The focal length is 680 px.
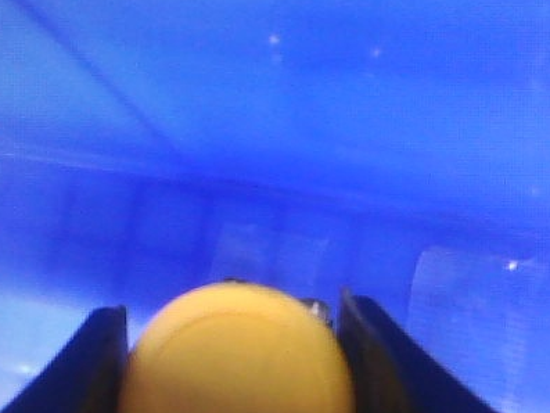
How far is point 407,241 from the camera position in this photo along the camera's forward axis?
18.8 cm

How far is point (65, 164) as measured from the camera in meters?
0.208

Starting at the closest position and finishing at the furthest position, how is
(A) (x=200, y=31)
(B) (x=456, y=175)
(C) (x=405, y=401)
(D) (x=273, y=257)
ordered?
(C) (x=405, y=401), (A) (x=200, y=31), (B) (x=456, y=175), (D) (x=273, y=257)

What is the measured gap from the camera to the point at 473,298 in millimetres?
183

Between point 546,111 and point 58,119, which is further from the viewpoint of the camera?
point 58,119

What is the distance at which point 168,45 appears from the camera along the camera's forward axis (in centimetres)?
11.9

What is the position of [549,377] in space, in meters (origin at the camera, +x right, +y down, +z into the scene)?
(0.067, 0.042, 0.175)

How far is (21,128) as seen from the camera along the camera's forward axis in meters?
0.182

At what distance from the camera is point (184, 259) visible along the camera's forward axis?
0.648 feet

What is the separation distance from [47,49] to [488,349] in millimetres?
129

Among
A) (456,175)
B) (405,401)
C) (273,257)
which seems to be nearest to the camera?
(405,401)

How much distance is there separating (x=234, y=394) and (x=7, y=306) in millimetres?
131

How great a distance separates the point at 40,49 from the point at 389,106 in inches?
2.71

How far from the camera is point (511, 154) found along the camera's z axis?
0.140 metres

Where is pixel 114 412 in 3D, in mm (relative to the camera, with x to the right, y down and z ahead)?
(-23, 30, 100)

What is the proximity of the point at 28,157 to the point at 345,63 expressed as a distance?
13.1 centimetres

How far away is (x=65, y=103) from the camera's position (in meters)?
0.158

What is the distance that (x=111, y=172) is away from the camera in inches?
8.11

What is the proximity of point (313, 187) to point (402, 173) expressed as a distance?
0.029m

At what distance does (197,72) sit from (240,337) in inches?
2.13

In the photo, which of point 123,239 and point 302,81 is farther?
point 123,239

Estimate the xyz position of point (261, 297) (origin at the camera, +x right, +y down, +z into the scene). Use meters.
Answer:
(-0.002, 0.014, 0.102)

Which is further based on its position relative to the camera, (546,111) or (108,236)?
(108,236)
